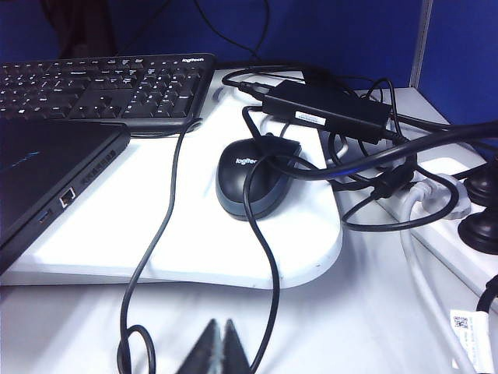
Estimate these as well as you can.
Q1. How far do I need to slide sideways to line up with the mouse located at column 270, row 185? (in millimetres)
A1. Right by 18 millimetres

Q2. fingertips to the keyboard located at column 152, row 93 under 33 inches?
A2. Yes

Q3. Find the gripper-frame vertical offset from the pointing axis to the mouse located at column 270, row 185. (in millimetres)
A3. Down by 51 millimetres

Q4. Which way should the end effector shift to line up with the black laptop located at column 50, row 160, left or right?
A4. Left

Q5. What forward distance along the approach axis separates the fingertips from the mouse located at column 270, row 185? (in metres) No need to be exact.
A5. Approximately 0.16 metres

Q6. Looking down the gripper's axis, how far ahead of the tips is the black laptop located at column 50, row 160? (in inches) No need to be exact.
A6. Approximately 9 inches

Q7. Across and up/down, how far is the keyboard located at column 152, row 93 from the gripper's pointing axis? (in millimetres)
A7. Left by 117 millimetres, then down by 44 millimetres

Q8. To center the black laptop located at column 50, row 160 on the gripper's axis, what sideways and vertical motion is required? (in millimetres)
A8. Left by 177 millimetres, then down by 65 millimetres

